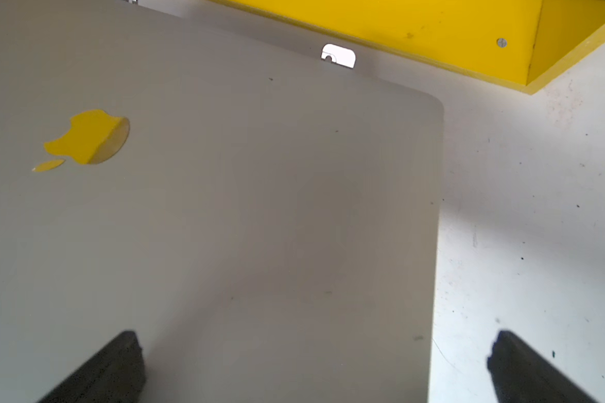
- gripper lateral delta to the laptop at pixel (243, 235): 2.9 centimetres to the left.
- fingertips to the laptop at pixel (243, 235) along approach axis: 4.4 centimetres.
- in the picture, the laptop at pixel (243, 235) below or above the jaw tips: Above.
